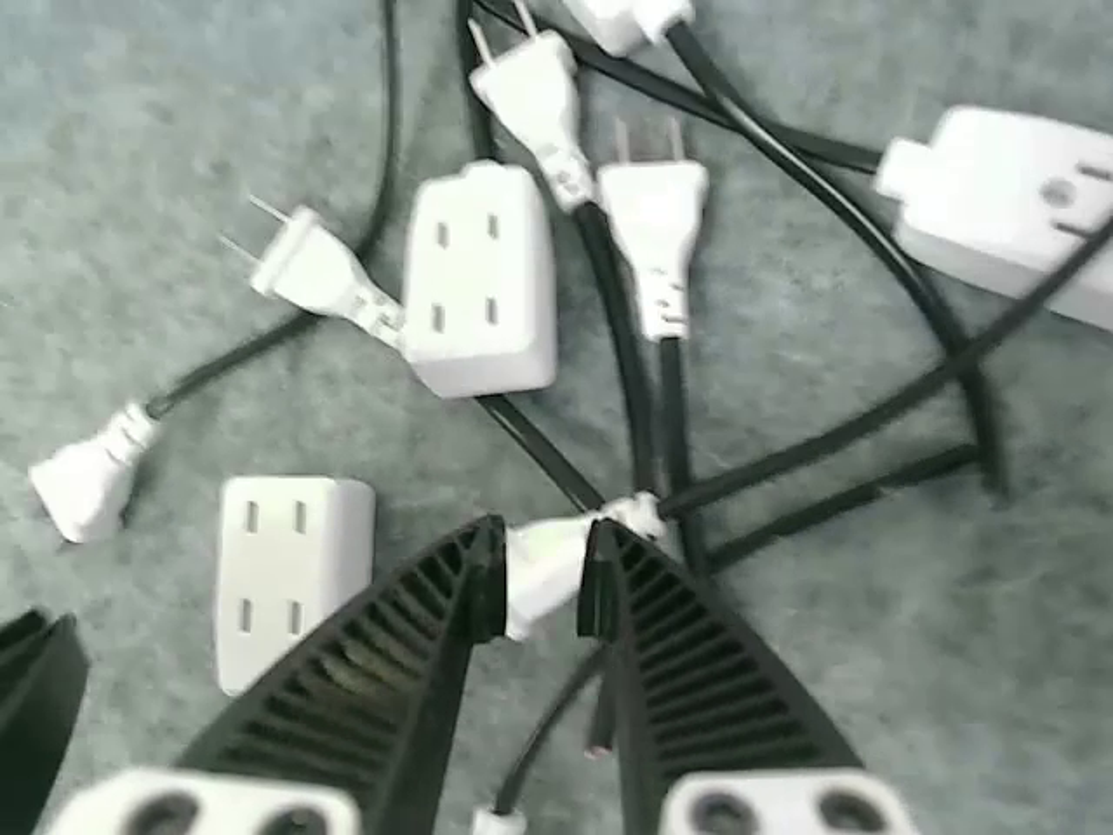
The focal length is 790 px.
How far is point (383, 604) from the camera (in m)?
0.105
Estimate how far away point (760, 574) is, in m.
0.174
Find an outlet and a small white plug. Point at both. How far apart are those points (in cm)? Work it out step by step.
Outlet: at (480, 286), depth ≈ 17.0 cm
Small white plug: at (524, 86), depth ≈ 19.0 cm
Offset across the image ≈ 5.2 cm
Depth offset = 19.0 - 17.0 = 2.0 cm
Distance = sqrt(offset across the image^2 + depth offset^2) = sqrt(5.2^2 + 2.0^2) = 5.6 cm
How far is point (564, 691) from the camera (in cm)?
18.2
